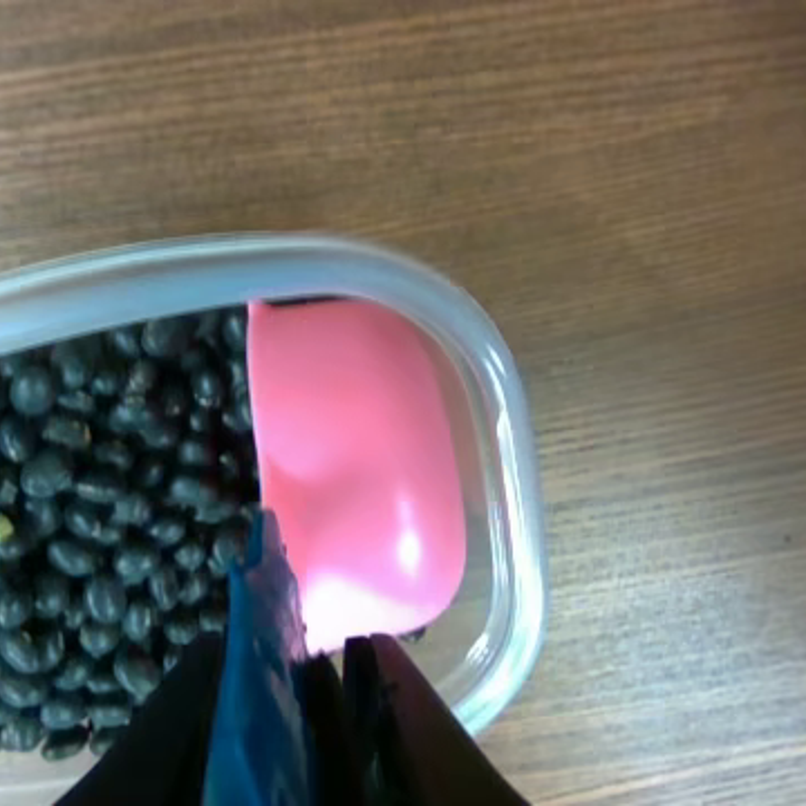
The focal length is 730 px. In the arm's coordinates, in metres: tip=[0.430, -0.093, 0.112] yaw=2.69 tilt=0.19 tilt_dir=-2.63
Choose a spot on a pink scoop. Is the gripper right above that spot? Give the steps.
Pink scoop: pixel (348, 410)
Where the gripper would land: (273, 515)
Gap right in the picture: about 0.015 m
Gap up in the picture: about 0.019 m
Picture right, in the arm's axes = (cos(yaw), sin(yaw)) = (cos(2.69), sin(2.69)) = (-0.900, 0.436)
Picture up, in the arm's axes = (-sin(yaw), cos(yaw)) = (-0.436, -0.900)
Move = gap right * picture right + gap up * picture up = 0.015 * (-0.900, 0.436) + 0.019 * (-0.436, -0.900) = (-0.022, -0.011) m
New position = tip + move = (0.430, -0.093) + (-0.022, -0.011) = (0.408, -0.104) m
Length of the move = sqrt((-0.022)^2 + (-0.011)^2) = 0.025 m
Lined up (within 0.02 m)? 0.025 >= 0.02, so no
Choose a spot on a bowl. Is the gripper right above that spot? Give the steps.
Bowl: pixel (66, 298)
Where the gripper would land: (273, 515)
Gap right in the picture: about -0.036 m
Gap up in the picture: about 0.042 m
Picture right, in the arm's axes = (cos(yaw), sin(yaw)) = (cos(2.69), sin(2.69)) = (-0.900, 0.436)
Picture up, in the arm's axes = (-sin(yaw), cos(yaw)) = (-0.436, -0.900)
Move = gap right * picture right + gap up * picture up = -0.036 * (-0.900, 0.436) + 0.042 * (-0.436, -0.900) = (0.014, -0.053) m
New position = tip + move = (0.430, -0.093) + (0.014, -0.053) = (0.444, -0.146) m
Length of the move = sqrt(0.014^2 + (-0.053)^2) = 0.055 m
Lined up (within 0.02 m)? 0.055 >= 0.02, so no
